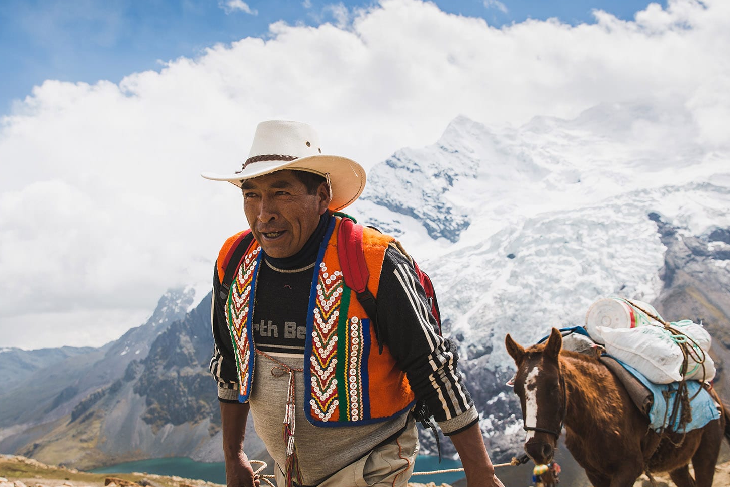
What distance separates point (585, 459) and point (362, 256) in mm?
3938

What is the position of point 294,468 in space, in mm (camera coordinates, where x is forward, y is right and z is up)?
(2711, -329, -1061)

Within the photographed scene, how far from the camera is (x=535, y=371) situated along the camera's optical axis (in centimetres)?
497

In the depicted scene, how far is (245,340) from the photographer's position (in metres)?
2.83

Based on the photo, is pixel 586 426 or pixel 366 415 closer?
pixel 366 415

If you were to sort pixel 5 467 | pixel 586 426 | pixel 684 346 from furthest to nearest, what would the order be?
1. pixel 5 467
2. pixel 684 346
3. pixel 586 426

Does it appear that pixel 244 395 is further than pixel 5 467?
No

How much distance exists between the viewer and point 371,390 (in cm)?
253

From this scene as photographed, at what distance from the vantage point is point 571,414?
5.07 m

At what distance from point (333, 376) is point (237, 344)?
660 millimetres

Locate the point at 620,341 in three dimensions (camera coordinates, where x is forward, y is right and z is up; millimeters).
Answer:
(6105, 2756, -1061)

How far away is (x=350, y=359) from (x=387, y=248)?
530 mm

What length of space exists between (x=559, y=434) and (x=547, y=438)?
184 mm

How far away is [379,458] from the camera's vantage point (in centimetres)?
253

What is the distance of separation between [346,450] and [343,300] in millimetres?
683

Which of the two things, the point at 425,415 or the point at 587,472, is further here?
the point at 587,472

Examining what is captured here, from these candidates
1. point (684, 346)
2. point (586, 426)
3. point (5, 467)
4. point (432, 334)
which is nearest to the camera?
point (432, 334)

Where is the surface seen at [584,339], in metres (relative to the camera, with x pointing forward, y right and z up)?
(6.25, 2.41, -1.07)

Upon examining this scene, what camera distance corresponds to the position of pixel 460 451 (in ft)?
8.07

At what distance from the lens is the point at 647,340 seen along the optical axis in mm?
6008

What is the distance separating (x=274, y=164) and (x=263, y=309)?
698mm

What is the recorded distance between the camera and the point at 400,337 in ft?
8.10

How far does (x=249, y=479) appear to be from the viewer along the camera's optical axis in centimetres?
330
